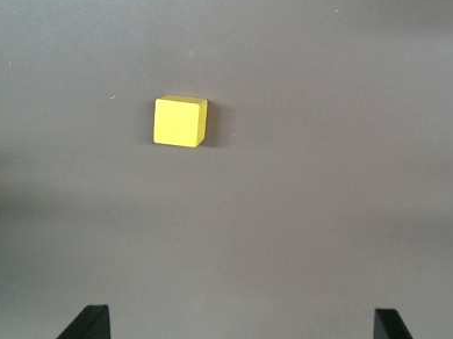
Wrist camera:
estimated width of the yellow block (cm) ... 5.7
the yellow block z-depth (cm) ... 49.5
